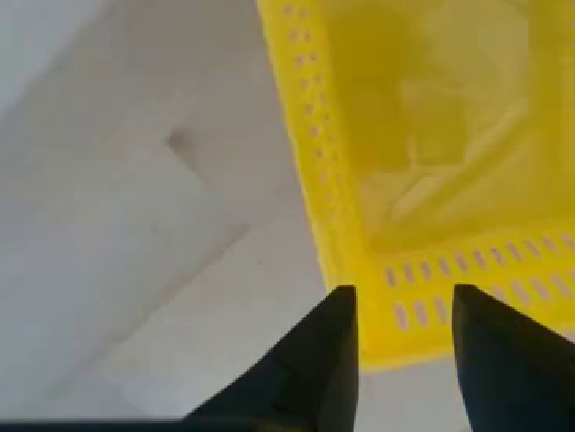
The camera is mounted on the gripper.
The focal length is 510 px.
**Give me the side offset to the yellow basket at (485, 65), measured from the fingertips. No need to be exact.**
Maybe 4 centimetres to the right.

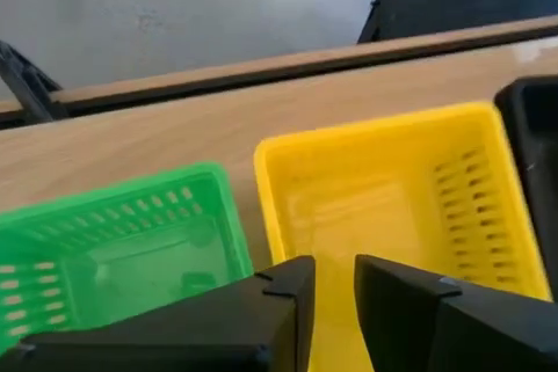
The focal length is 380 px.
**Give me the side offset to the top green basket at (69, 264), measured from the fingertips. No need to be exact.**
Maybe 15 centimetres to the left.

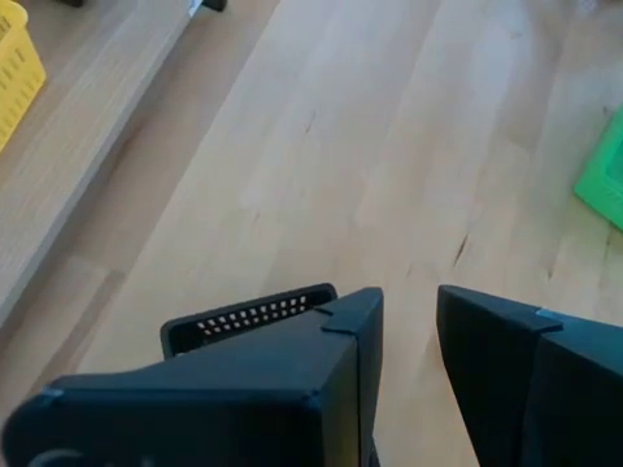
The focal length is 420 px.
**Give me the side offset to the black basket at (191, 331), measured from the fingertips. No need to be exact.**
Maybe 12 centimetres to the left.

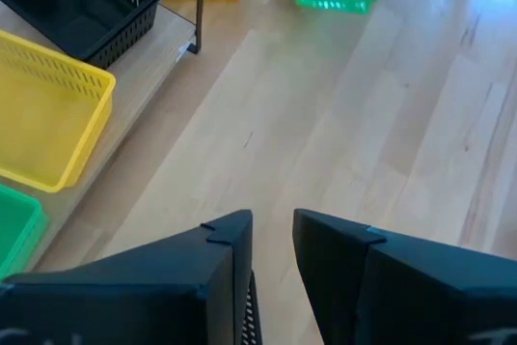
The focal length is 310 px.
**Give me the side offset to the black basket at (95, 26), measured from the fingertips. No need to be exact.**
Maybe 17 centimetres to the left.

